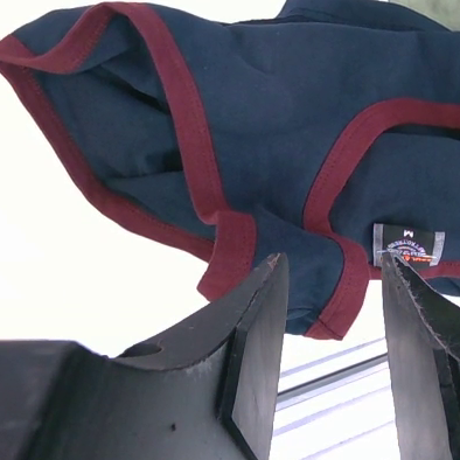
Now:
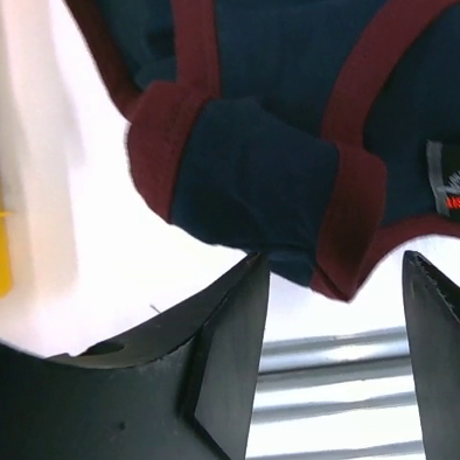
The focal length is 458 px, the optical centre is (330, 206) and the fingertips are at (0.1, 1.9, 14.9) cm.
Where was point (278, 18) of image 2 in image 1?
[265, 144]
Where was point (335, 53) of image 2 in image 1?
[309, 169]
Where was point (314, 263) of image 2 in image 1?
[315, 318]
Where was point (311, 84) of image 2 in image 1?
[294, 192]
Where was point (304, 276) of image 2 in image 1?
[301, 327]
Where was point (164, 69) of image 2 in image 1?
[164, 182]
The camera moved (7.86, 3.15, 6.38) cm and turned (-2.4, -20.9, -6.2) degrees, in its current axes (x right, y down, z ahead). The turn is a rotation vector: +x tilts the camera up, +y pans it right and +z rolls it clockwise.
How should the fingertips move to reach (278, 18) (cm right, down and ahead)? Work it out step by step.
In image 1: (265, 144)
Lens distortion: small
With the camera's turn undone = (265, 144) rotated by (2.4, 20.9, 6.2) degrees = (443, 125)
Parallax in x = 443 − 278 = 165 px
Pixels from centre = 443 − 330 = 113 px
Depth = (focal length × move right − pixels from centre × move ahead) / parallax = (458 × 7.86 − 113 × 6.38) / 165 = (3599.88 − 720.94) / 165 = 2878.94 / 165 = 17.4 cm
Right of the camera = (x − centre x) × depth / focal length = (278 − 330) × 17.4 / 458 = -2.0 cm
Down from the camera = (y − centre y) × depth / focal length = (18 − 206) × 17.4 / 458 = -7.1 cm
From the fingertips = (right, down, depth) − fingertips = (-2.0, -7.1, 17.4) − (0.1, 1.9, 14.9) = (-2.1, -9.0, 2.5) cm
Between the fingers? no
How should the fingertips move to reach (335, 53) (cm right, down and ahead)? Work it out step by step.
In image 1: (309, 169)
Lens distortion: small
With the camera's turn undone = (309, 169) rotated by (2.4, 20.9, 6.2) degrees = (487, 154)
Parallax in x = 487 − 335 = 152 px
Pixels from centre = 487 − 330 = 157 px
Depth = (focal length × move right − pixels from centre × move ahead) / parallax = (458 × 7.86 − 157 × 6.38) / 152 = (3599.88 − 1001.66) / 152 = 2598.22 / 152 = 17.1 cm
Right of the camera = (x − centre x) × depth / focal length = (335 − 330) × 17.1 / 458 = 0.2 cm
Down from the camera = (y − centre y) × depth / focal length = (53 − 206) × 17.1 / 458 = -5.7 cm
From the fingertips = (right, down, depth) − fingertips = (0.2, -5.7, 17.1) − (0.1, 1.9, 14.9) = (0.1, -7.6, 2.2) cm
Between the fingers? no
